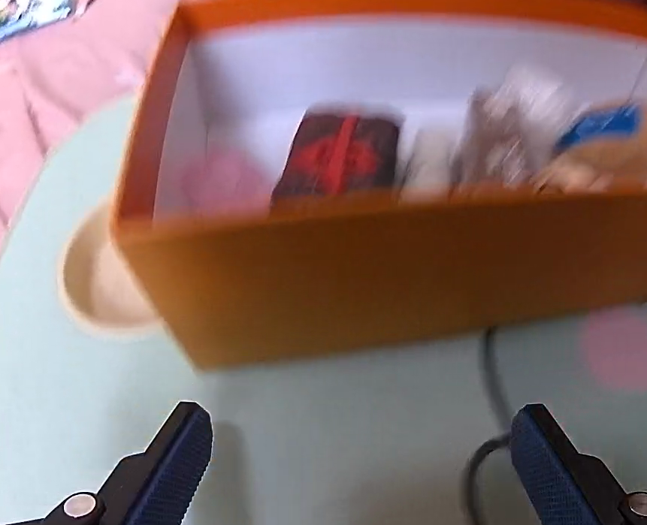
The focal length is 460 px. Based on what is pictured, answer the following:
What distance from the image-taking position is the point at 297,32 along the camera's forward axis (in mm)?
174

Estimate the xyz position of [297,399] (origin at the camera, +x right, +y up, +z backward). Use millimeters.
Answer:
(-8, -41, -134)

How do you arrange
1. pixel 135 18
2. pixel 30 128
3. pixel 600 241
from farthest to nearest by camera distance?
pixel 135 18
pixel 30 128
pixel 600 241

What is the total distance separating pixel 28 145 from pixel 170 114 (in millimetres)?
297

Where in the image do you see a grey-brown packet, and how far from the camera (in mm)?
[500, 131], 139 mm

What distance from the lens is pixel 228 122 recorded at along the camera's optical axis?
205 mm

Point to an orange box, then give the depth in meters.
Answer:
(436, 273), 0.107 meters

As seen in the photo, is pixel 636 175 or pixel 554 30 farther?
pixel 554 30

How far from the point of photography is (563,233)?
3.94 inches

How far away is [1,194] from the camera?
1.016ft

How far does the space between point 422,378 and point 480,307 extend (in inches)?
1.12

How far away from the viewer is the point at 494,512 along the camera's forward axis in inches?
4.29

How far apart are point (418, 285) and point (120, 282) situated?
0.407ft

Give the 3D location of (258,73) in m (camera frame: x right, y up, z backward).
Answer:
(-0.029, 0.081, -0.186)

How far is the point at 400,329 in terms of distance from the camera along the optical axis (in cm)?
13.0

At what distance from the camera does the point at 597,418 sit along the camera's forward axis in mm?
122

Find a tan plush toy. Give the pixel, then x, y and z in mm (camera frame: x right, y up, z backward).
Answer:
(608,141), at (111, 49, -153)

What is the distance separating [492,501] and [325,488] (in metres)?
0.048

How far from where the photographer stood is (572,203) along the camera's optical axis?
0.091m

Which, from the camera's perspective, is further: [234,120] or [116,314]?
[234,120]
